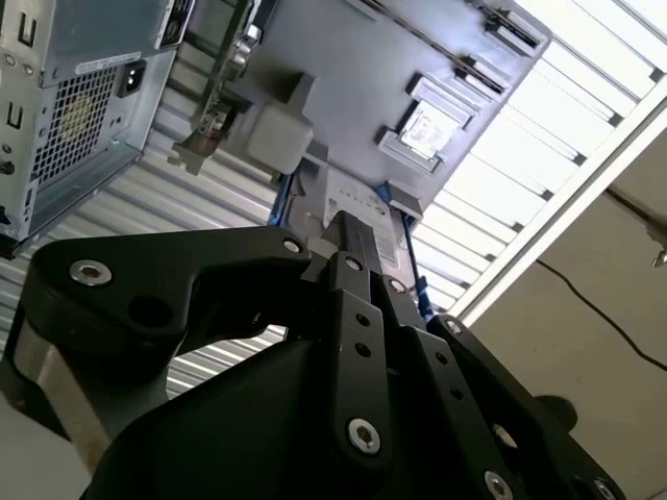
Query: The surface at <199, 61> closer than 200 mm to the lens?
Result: No
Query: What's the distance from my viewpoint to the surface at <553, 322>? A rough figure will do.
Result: 1515 mm
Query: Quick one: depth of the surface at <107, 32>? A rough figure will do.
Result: 200 mm
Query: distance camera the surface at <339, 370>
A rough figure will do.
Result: 72 mm
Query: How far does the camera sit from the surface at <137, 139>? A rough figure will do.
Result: 345 mm
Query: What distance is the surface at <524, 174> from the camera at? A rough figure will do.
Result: 367 mm
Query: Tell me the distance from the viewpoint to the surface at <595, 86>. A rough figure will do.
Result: 328 mm
